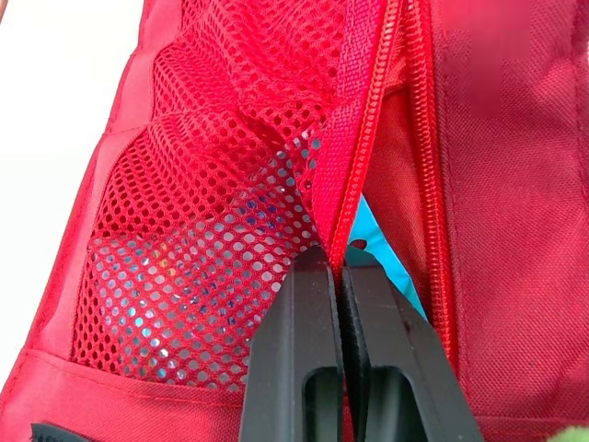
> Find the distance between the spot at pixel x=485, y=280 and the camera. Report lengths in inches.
Roughly 3.3 inches
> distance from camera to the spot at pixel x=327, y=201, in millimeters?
Roughly 87 millimeters
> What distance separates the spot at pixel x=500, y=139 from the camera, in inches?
Roughly 3.5 inches
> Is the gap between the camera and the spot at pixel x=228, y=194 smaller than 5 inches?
Yes
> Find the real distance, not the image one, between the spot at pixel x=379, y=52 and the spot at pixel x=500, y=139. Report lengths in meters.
Roughly 0.037 meters
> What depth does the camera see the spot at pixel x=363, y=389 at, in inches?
Roughly 2.4 inches
